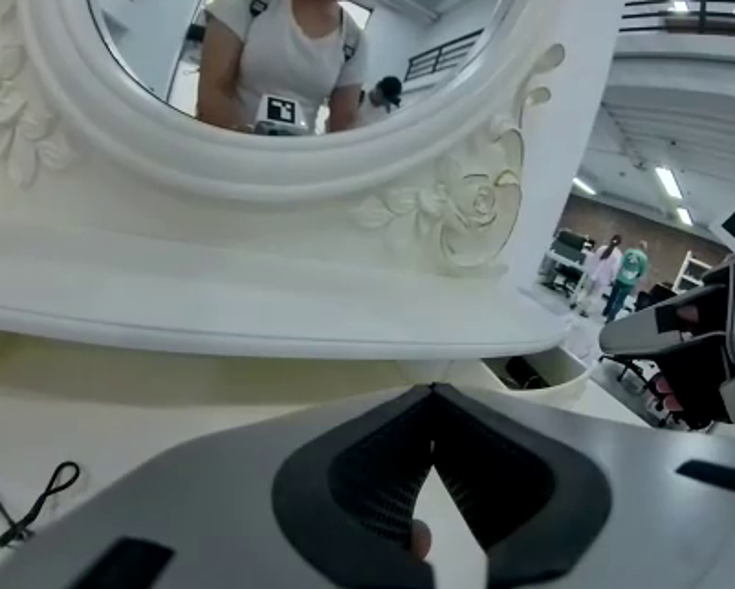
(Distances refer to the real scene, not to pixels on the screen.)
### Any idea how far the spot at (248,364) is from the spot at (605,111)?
3663mm

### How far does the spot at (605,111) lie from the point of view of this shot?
1853mm

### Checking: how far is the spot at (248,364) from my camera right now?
258mm

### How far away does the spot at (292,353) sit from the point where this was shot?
162mm

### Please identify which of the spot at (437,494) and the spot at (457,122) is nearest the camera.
the spot at (437,494)

